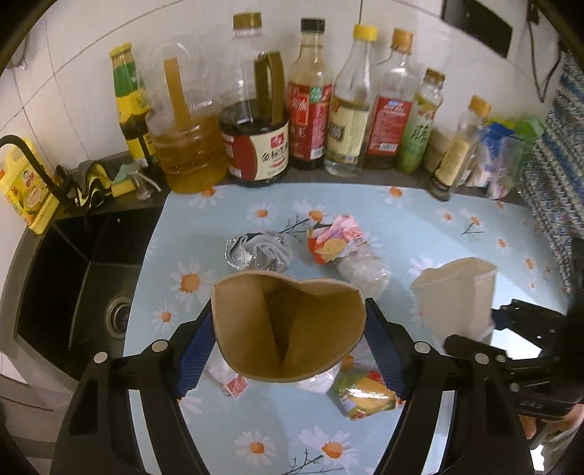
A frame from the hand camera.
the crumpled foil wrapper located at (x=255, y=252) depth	0.184 metres
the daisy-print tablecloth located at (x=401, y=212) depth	0.321 metres
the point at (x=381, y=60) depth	0.225 metres
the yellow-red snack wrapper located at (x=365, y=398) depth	0.166 metres
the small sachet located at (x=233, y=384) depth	0.161 metres
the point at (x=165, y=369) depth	0.062 metres
